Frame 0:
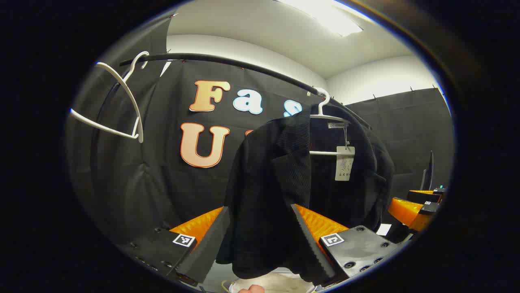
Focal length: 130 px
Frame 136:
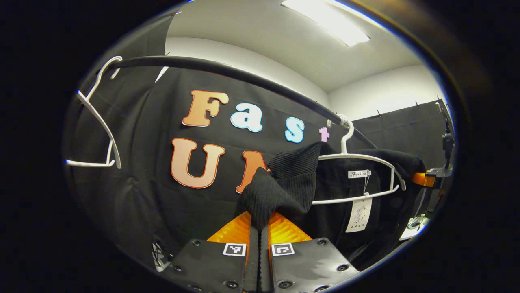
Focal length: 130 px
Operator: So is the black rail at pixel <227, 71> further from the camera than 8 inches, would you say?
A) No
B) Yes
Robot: A) No
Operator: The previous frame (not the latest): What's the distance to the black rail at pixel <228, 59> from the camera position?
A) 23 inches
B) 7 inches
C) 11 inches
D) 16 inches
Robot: B) 7 inches
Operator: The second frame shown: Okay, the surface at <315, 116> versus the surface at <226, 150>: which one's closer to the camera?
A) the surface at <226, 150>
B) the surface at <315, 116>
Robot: A) the surface at <226, 150>
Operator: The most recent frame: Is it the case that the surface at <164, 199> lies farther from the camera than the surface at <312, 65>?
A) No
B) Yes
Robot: A) No
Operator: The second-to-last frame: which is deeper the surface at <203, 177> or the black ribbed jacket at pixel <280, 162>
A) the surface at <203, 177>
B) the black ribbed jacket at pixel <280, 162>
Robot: A) the surface at <203, 177>
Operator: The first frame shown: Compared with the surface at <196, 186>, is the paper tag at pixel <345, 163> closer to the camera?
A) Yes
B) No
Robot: A) Yes
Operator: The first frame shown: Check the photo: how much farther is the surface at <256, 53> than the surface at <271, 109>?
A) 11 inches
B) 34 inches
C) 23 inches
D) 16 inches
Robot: C) 23 inches
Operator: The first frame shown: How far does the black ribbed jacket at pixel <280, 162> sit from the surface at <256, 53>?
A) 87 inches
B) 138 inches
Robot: A) 87 inches
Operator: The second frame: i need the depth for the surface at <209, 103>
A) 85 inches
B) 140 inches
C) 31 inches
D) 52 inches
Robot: C) 31 inches
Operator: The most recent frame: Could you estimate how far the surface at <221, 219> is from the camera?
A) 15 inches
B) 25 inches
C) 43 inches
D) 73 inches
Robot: B) 25 inches
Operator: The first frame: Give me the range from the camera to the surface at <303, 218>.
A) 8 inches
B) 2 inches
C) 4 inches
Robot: C) 4 inches
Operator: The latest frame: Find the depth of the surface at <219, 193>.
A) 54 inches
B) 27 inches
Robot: B) 27 inches
